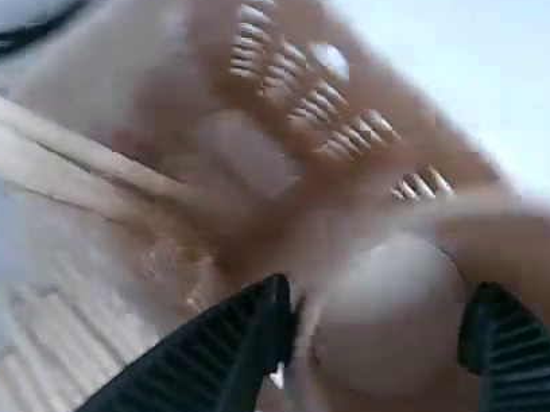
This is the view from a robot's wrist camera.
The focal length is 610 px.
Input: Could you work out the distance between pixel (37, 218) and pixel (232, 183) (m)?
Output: 0.085
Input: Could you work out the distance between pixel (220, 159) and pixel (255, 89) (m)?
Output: 0.037
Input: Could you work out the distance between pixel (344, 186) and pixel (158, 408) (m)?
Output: 0.200
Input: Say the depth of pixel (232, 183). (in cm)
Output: 28.9
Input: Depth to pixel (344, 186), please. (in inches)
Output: 11.1
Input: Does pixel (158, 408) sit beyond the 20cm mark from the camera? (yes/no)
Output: no
